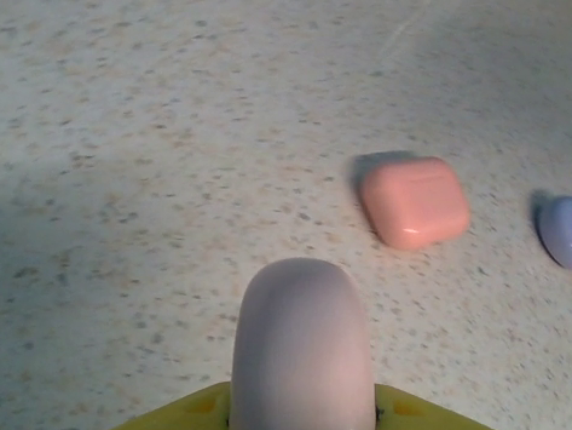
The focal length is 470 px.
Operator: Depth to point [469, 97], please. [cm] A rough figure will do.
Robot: 32 centimeters
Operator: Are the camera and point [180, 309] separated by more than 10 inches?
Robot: No
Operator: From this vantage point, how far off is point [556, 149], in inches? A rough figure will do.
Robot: 14 inches
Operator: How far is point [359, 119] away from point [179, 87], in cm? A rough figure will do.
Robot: 10 centimeters
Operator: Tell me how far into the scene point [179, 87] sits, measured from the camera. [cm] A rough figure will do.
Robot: 21 centimeters
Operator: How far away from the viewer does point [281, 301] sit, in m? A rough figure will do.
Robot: 0.07 meters
